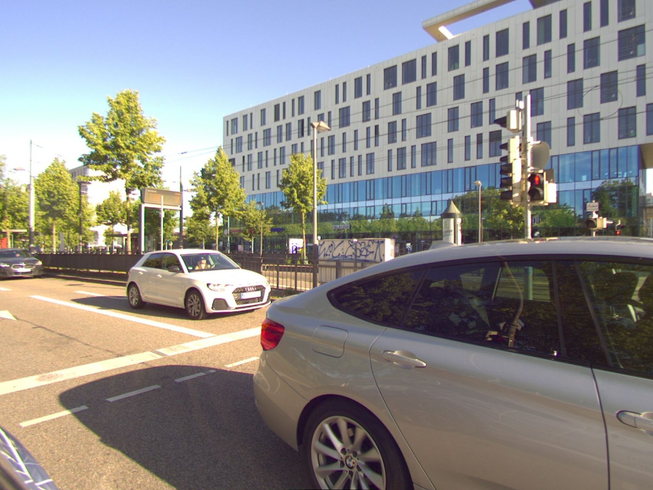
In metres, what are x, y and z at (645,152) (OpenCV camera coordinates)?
(29.67, -8.40, 37.30)

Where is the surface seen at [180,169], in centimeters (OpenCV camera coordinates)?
(-1315, -665, 3705)

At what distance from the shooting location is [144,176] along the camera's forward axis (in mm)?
17953

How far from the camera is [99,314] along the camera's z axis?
9575mm

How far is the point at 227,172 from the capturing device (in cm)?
3402

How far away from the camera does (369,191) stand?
5367cm

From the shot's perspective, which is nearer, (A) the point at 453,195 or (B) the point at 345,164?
(A) the point at 453,195

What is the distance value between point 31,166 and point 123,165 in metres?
15.9

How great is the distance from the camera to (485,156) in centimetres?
4383

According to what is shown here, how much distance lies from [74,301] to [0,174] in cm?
2709

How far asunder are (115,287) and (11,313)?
590 centimetres

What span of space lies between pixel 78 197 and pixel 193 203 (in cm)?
949

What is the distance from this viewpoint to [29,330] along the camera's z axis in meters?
7.80

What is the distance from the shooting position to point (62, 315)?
9648 mm

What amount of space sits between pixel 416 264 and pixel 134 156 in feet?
59.0

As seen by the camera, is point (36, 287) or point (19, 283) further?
point (19, 283)

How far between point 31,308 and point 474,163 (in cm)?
4271

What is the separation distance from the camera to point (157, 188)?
59.2 feet

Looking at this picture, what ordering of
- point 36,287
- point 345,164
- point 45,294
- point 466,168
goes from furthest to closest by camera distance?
point 345,164, point 466,168, point 36,287, point 45,294

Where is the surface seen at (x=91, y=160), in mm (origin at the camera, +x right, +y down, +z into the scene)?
(-10195, -3568, 17882)

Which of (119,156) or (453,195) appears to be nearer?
(119,156)

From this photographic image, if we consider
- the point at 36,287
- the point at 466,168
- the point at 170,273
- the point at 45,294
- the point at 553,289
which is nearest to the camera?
the point at 553,289

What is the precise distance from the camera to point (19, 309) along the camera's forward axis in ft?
35.5
